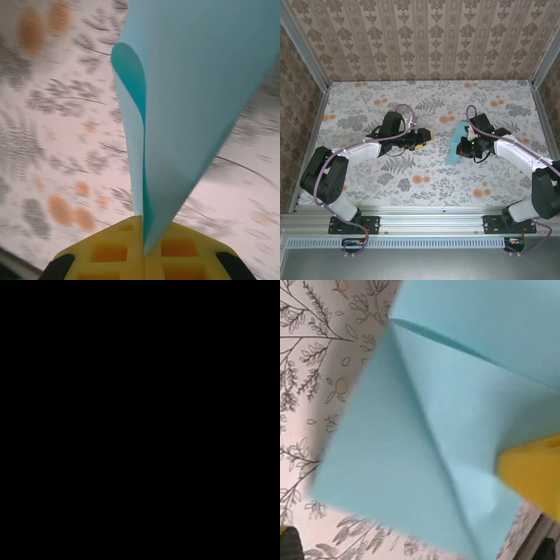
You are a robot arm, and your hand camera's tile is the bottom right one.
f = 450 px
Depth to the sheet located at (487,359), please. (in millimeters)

That's 203 mm.

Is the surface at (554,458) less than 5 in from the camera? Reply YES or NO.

NO

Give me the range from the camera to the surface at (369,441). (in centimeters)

Roughly 21.6 cm from the viewpoint.

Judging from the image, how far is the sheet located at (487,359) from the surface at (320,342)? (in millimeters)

Looks like 86 mm.

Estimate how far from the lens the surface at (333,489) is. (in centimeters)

22.5 cm, roughly.

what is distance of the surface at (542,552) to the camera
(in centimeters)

Maybe 53.5 cm.

